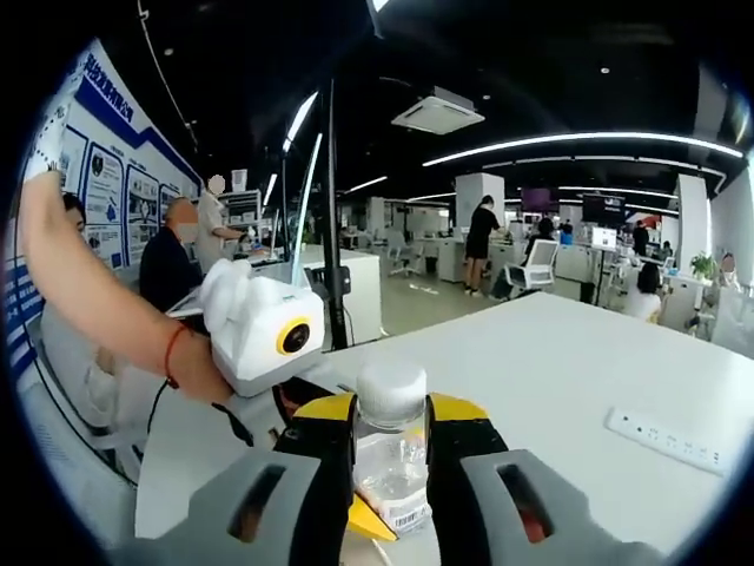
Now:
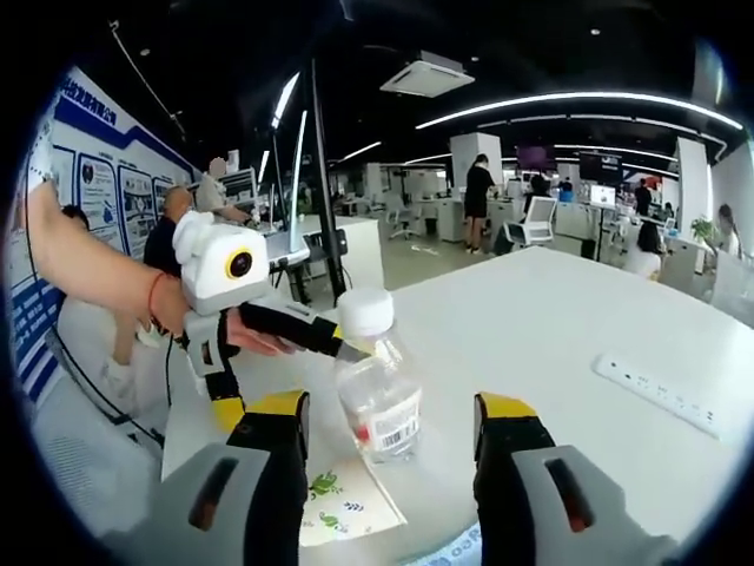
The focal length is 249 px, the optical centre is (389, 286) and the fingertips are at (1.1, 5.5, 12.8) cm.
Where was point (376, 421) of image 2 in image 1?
[390, 506]
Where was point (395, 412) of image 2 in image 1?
[414, 497]
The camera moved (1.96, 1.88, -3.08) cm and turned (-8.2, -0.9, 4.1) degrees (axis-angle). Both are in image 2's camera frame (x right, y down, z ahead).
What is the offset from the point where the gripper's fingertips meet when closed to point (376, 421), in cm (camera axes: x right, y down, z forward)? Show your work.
Match in image 1: (390, 506)
Lens distortion: too large to triangulate
Depth by eye ≈ 14.3 cm
Right of the camera ≈ -0.8 cm
Down from the camera ≈ 8.7 cm
From the fingertips = (right, down, depth) - fingertips = (-0.8, 8.7, 14.3) - (1.1, 5.5, 12.8) = (-1.9, 3.2, 1.5) cm
Between the fingers? no
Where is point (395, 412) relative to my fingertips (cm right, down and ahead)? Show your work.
Match in image 1: (414, 497)
Lens distortion: too large to triangulate
Depth by eye ≈ 14.5 cm
Right of the camera ≈ 0.4 cm
Down from the camera ≈ 8.0 cm
From the fingertips = (right, down, depth) - fingertips = (0.4, 8.0, 14.5) - (1.1, 5.5, 12.8) = (-0.7, 2.5, 1.7) cm
Between the fingers? no
